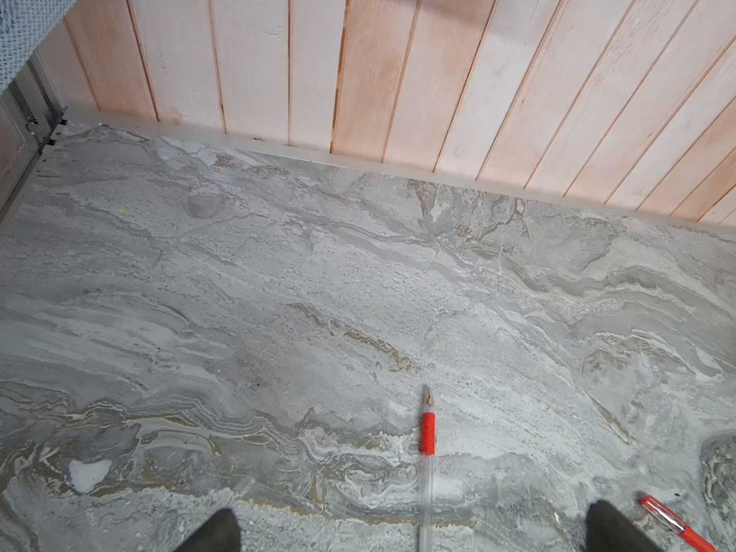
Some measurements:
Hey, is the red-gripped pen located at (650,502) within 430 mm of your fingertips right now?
yes
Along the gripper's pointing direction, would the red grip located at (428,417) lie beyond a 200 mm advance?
no
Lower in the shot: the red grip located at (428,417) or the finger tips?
The finger tips are lower in the shot.
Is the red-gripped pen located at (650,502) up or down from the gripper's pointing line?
Go down.
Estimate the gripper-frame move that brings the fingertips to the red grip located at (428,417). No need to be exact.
Go 12 mm to the right, 118 mm down and 165 mm forward.
